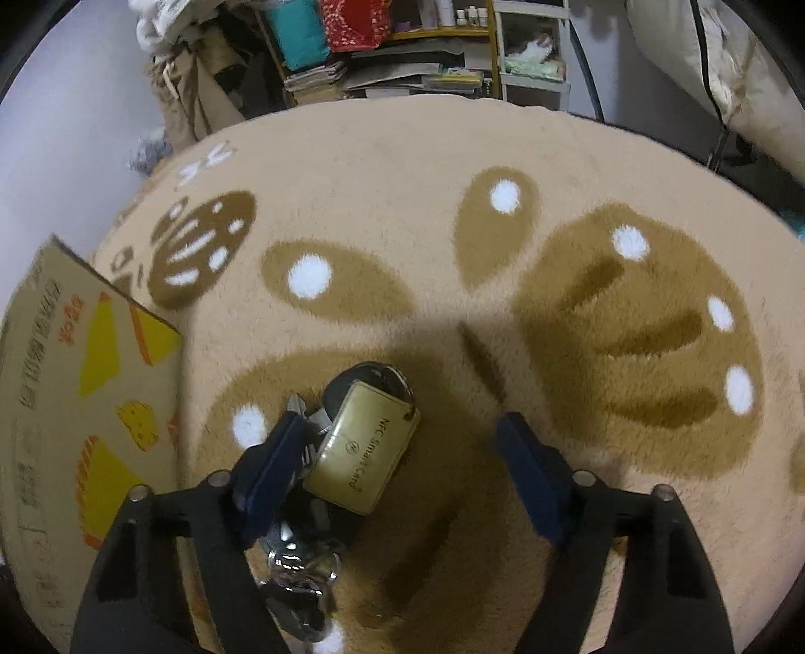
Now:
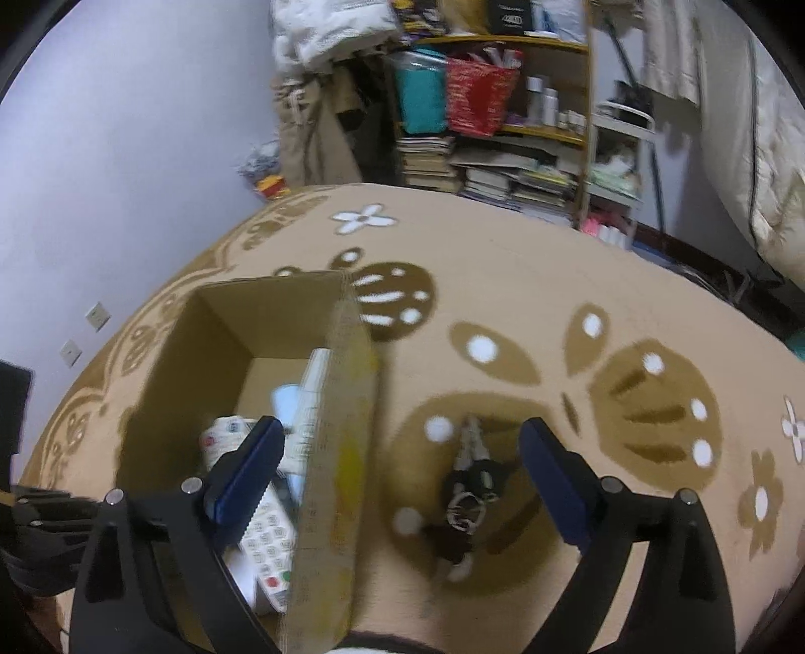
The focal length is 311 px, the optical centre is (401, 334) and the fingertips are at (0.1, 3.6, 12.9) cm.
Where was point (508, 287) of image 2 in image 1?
[358, 176]
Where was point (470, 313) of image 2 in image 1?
[293, 227]
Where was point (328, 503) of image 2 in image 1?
[76, 569]
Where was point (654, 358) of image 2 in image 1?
[629, 233]
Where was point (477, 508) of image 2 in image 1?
[322, 558]
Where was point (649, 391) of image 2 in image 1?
[634, 293]
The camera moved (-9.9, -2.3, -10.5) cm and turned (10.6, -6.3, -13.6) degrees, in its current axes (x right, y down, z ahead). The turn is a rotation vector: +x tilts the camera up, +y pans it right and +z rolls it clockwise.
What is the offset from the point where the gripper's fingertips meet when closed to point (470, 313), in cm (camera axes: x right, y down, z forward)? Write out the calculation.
In image 1: (293, 227)
Lens distortion: small
Without the rotation = (293, 227) rotated by (-10.6, 6.3, 13.6) degrees = (353, 273)
Parallax in x = 353 − 470 = -117 px
Pixels from centre = 353 − 401 = -48 px
Depth = (focal length × move right − pixels from centre × move ahead) / parallax = (311 × (-9.9) − (-48) × (-10.5)) / (-117) = (-3078.9 − 504) / (-117) = -3582.9 / (-117) = 30.6 cm
Right of the camera ≈ 7.0 cm
Down from the camera ≈ -2.1 cm
From the fingertips = (right, down, depth) − fingertips = (7.0, -2.1, 30.6) − (0.1, 3.6, 12.9) = (6.9, -5.7, 17.7) cm
Between the fingers? no
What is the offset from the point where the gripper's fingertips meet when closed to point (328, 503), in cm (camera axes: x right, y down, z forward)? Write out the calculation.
In image 1: (76, 569)
Lens distortion: too large to triangulate
Estimated depth ≈ 13.8 cm
Right of the camera ≈ -3.7 cm
Down from the camera ≈ 8.6 cm
From the fingertips = (right, down, depth) − fingertips = (-3.7, 8.6, 13.8) − (0.1, 3.6, 12.9) = (-3.8, 5.0, 0.9) cm
Between the fingers? no
